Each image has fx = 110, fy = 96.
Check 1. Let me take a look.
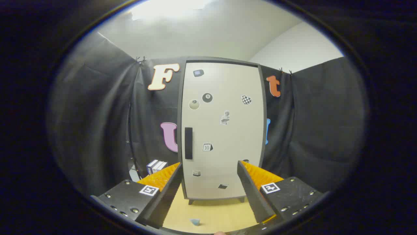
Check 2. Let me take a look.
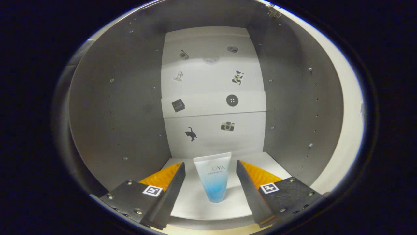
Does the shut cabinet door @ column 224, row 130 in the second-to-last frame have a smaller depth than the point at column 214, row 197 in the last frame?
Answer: no
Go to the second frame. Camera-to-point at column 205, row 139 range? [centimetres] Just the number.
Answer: 35.5
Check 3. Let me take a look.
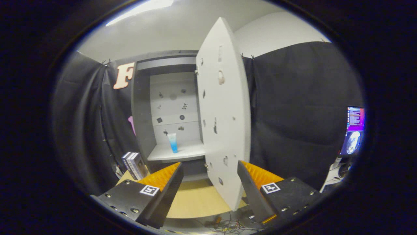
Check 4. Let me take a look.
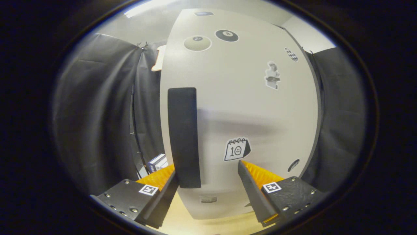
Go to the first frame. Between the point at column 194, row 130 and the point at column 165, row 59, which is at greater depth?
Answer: point at column 165, row 59
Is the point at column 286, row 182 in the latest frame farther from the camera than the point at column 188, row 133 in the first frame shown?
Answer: no
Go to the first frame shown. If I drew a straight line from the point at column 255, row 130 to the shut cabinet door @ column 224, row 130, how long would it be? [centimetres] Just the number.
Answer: 12.0
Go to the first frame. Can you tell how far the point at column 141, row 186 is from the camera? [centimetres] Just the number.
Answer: 6.1
